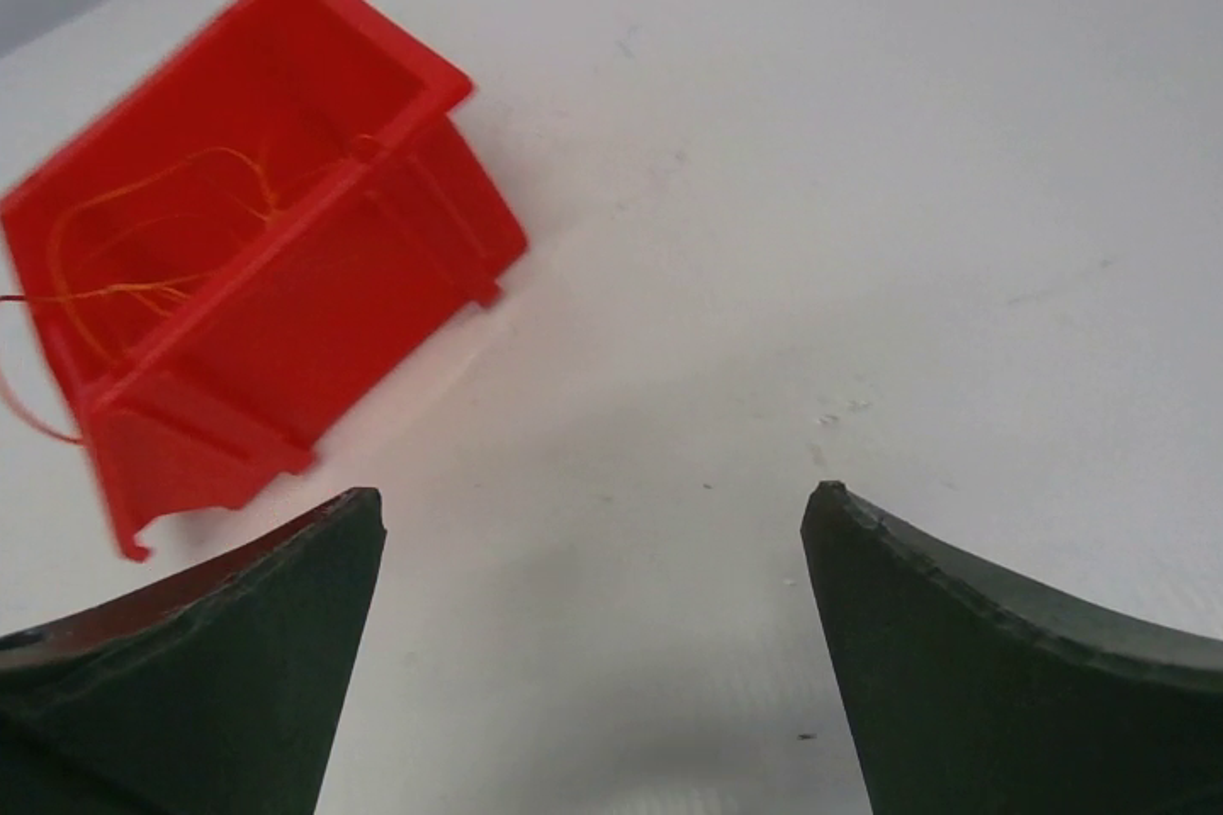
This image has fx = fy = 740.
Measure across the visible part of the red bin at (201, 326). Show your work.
True size ≈ 13.5 cm
Edges: (117, 105), (362, 394)
Size in the image = √((362 - 117)² + (394 - 105)²) = 379 px
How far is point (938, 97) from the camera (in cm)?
25.1
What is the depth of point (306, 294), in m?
0.229
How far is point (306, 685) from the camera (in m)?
0.110
